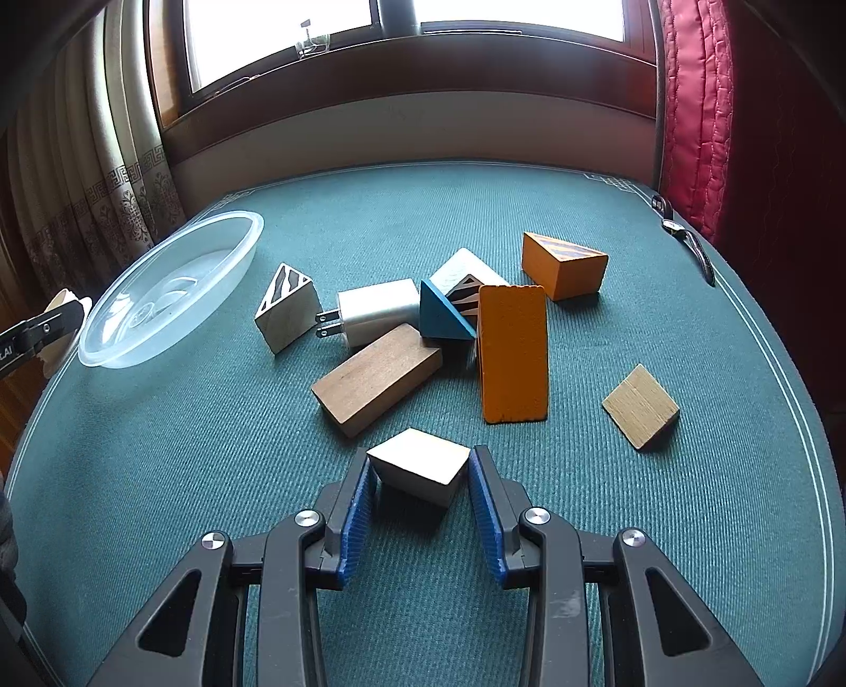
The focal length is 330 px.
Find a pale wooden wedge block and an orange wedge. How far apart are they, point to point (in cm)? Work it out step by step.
Pale wooden wedge block: at (421, 465), depth ≈ 10.7 cm
Orange wedge: at (563, 265), depth ≈ 16.6 cm
Difference across the image ≈ 12.3 cm
Depth difference = 16.6 − 10.7 = 5.9 cm
Distance = √(difference across the image² + depth difference²) = √(12.3² + 5.9²) = 13.6 cm
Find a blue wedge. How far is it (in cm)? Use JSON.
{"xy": [442, 317], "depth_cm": 14.6}
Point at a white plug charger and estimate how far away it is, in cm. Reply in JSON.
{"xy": [376, 315], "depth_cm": 15.9}
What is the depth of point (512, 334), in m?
0.132
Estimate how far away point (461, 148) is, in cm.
44.4
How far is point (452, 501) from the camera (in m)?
0.116
